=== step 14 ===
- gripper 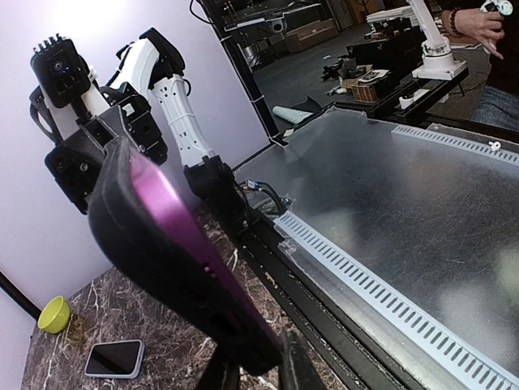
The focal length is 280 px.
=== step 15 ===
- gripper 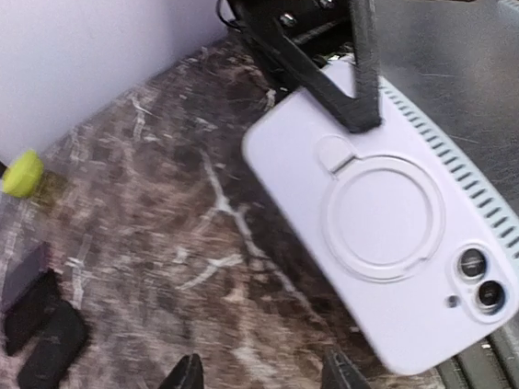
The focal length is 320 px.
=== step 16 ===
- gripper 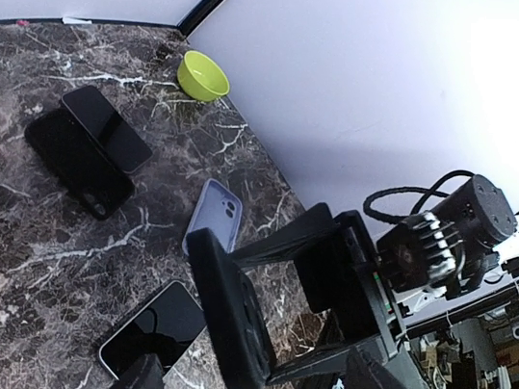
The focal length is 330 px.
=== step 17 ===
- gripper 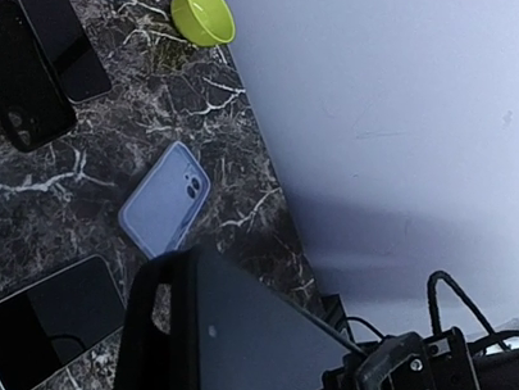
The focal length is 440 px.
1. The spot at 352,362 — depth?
~7.7 in
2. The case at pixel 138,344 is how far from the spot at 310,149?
~27.8 in
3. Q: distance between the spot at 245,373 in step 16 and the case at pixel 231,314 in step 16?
~0.9 in
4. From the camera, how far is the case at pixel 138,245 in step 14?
~1.9 in
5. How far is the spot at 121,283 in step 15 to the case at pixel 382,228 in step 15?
~11.5 in
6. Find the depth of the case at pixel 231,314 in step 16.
~4.7 in
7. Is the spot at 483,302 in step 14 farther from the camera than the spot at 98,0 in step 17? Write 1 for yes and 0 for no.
0
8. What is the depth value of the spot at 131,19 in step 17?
~20.5 in
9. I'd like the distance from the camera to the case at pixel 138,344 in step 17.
~3.9 in
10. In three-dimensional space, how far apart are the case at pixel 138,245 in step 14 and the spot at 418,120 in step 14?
~29.2 in
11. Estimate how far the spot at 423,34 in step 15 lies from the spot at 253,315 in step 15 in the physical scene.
~17.3 in
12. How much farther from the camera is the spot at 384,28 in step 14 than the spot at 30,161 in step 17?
103.2 in
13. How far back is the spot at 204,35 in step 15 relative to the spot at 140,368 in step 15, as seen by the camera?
~15.4 in
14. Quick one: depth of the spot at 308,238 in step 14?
~18.4 in
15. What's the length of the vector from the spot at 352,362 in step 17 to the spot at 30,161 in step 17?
~12.1 in
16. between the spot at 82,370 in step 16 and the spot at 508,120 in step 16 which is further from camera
the spot at 508,120 in step 16
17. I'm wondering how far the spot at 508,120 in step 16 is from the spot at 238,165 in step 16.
~22.8 in
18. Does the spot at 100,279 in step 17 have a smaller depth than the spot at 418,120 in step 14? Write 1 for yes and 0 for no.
1
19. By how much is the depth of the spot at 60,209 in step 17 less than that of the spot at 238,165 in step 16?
10.1 in
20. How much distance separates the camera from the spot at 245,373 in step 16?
~4.4 in
